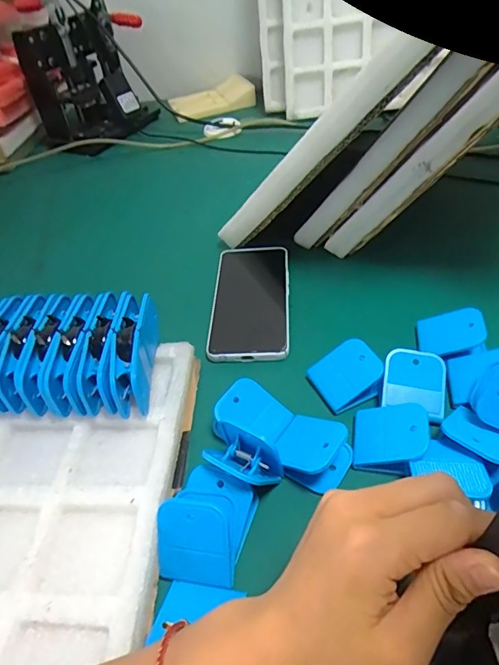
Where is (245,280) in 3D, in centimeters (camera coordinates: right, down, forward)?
(-0.7, -7.8, 67.2)

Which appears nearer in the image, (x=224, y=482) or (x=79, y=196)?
(x=224, y=482)

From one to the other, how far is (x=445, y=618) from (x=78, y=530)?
0.744 ft

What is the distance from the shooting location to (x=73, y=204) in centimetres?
71.7

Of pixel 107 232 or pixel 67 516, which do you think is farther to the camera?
pixel 107 232

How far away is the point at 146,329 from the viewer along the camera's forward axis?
0.374 meters

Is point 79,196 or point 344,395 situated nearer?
point 344,395

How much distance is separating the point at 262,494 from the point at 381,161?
1.058 ft

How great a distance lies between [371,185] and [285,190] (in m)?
0.086

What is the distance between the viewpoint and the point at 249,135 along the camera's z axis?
84.2 centimetres

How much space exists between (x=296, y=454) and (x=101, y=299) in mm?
209

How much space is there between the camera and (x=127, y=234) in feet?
2.551

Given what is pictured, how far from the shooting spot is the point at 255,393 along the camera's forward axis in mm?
364

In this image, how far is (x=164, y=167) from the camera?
81.5 centimetres

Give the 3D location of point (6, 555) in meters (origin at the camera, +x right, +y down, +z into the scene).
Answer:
(-0.157, 0.144, 0.286)

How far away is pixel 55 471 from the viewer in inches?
12.59

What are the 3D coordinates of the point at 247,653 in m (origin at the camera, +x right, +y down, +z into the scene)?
(-0.001, 0.135, 0.189)

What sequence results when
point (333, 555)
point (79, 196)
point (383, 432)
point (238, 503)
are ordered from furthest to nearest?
point (79, 196) > point (383, 432) > point (238, 503) > point (333, 555)

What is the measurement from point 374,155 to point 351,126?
0.056 m

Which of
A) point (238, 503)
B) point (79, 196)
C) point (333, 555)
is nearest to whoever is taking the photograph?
point (333, 555)

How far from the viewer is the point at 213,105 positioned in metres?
0.950

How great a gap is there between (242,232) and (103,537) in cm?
35.6

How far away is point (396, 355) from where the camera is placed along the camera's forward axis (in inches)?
14.44
